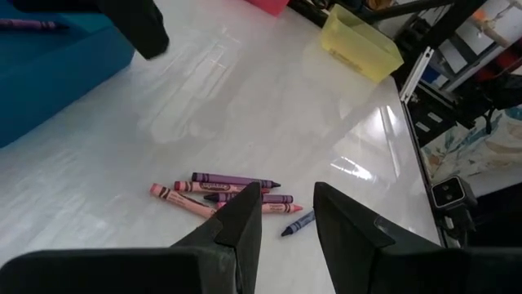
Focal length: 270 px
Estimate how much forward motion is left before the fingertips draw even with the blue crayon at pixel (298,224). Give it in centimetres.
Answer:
Something like 11.9 centimetres.
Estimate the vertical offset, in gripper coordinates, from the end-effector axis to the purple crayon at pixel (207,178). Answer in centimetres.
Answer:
Move 4.8 centimetres down.
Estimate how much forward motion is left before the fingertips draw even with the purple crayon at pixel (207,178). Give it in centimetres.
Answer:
Something like 11.6 centimetres.
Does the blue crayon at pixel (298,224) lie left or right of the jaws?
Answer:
I'm going with right.
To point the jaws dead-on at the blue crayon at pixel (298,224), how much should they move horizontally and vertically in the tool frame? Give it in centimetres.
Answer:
The gripper should go 2.3 centimetres to the right and 9.9 centimetres down.
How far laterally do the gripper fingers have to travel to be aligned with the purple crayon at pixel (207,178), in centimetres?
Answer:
Best guess: 6.0 centimetres to the left.
